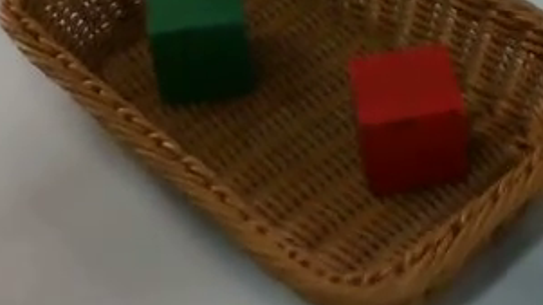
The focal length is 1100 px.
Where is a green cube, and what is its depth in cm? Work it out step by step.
Position in the image: (197, 20)
Endpoints: (151, 44), (245, 28)
Apparent span = sqrt((245 - 151)^2 + (44 - 28)^2) = 95 px
True span: about 4.8 cm
Depth = focal length * true span / apparent span = 1100 * 4.8 / 95 = 55.6 cm
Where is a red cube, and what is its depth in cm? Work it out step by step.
Position in the image: (404, 91)
Endpoints: (400, 51), (422, 187)
Apparent span = sqrt((422 - 400)^2 + (187 - 51)^2) = 138 px
True span: about 6.6 cm
Depth = focal length * true span / apparent span = 1100 * 6.6 / 138 = 52.6 cm
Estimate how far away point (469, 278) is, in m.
0.508
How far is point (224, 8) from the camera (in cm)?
56.2
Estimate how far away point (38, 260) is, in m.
0.522
